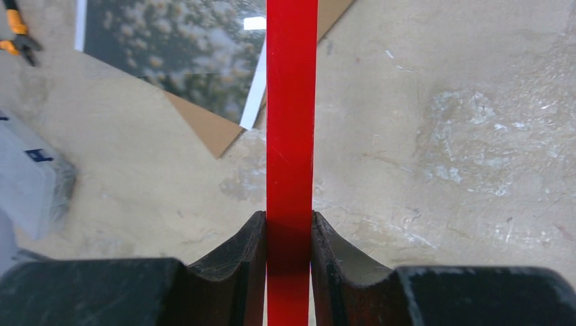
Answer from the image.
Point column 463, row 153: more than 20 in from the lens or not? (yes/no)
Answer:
no
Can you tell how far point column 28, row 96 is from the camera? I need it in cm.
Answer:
46.6 cm
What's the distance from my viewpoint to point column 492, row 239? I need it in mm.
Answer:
242 mm
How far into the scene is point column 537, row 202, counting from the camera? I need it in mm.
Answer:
224 mm
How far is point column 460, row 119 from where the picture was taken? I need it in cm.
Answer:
23.5 cm
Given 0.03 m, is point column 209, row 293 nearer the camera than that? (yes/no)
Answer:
no
